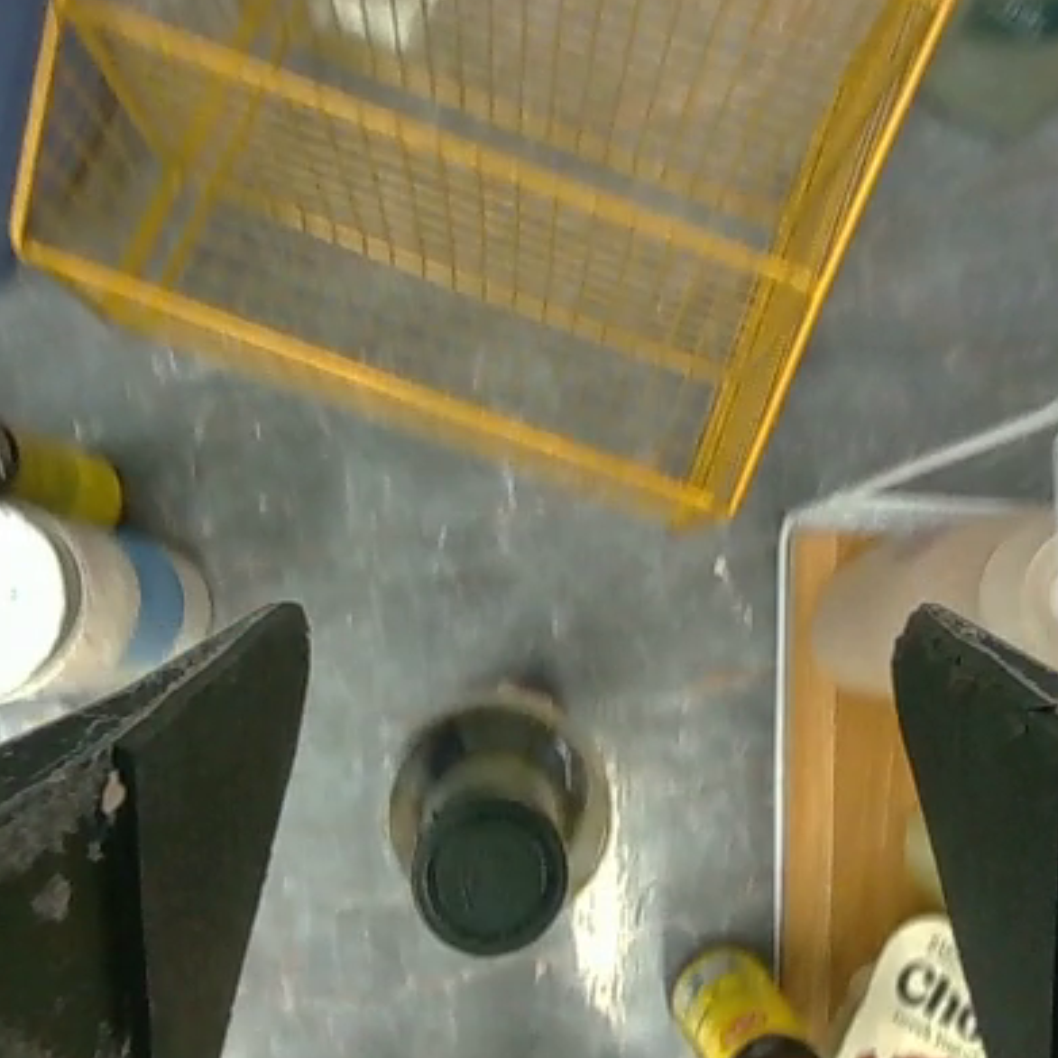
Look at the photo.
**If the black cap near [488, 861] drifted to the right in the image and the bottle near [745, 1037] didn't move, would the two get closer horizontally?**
yes

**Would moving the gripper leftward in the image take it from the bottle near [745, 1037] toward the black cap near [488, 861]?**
yes

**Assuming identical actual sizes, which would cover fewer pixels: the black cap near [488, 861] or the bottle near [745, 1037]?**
the bottle

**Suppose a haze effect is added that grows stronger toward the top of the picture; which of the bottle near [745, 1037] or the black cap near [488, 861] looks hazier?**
the black cap

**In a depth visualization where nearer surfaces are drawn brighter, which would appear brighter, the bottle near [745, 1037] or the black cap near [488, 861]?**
the black cap

